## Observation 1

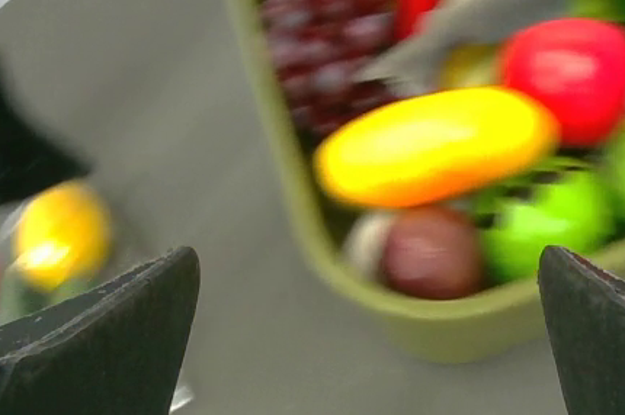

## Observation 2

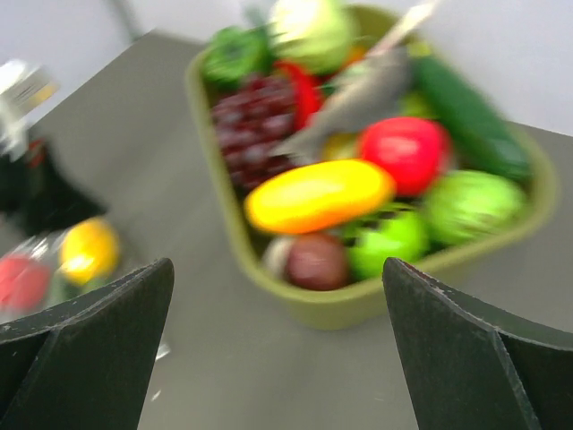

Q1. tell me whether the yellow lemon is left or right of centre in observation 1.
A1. left

